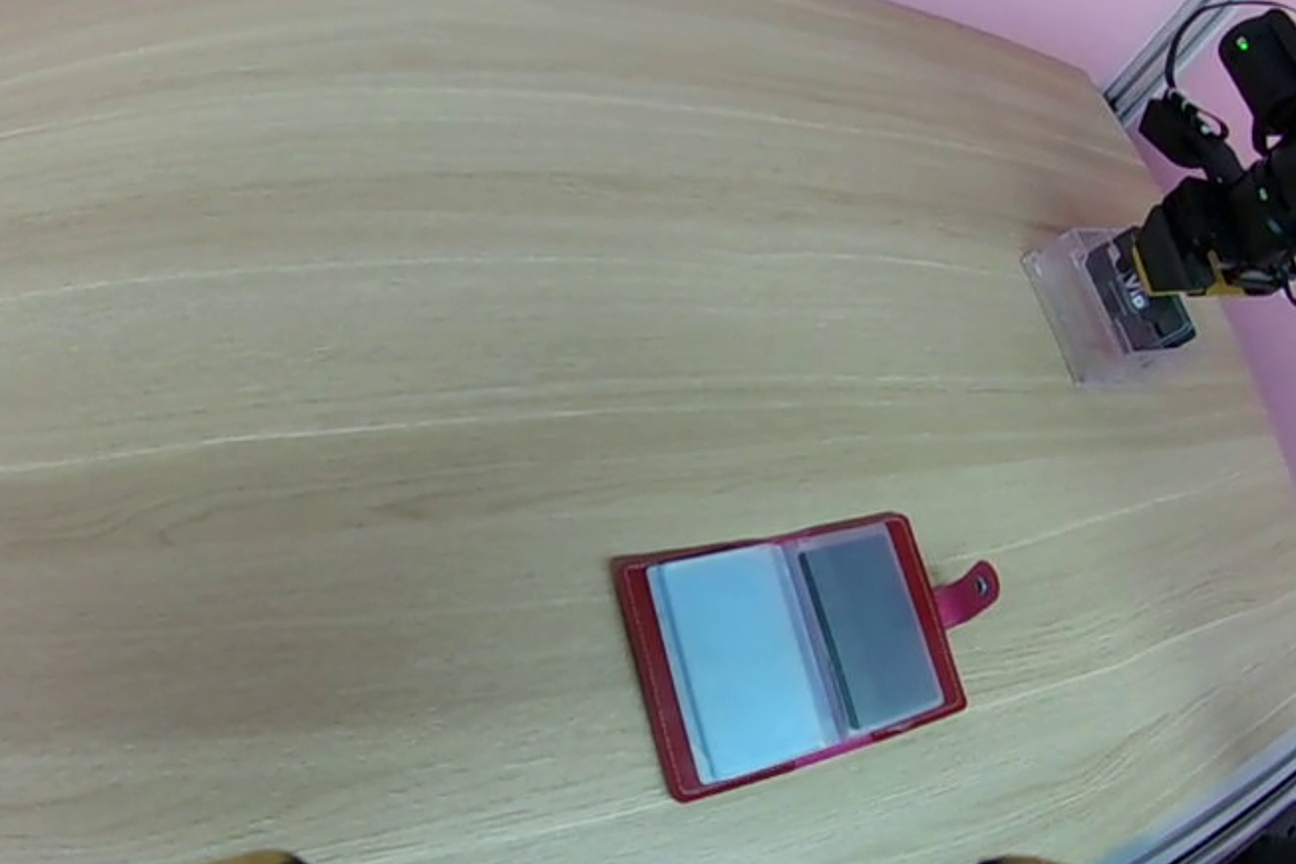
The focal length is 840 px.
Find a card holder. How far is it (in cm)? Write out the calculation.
Pixel: (788, 652)
Opposite edges: (794, 533), (848, 749)
Apparent size = √((848 − 794)² + (749 − 533)²) = 223 px
Real size ≈ 10.1 cm
Depth = focal length × real size ÷ apparent size = 840 × 10.1 ÷ 223 = 38.0 cm
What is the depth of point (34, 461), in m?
0.30
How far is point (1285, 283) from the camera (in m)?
0.40
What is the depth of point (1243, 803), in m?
0.42
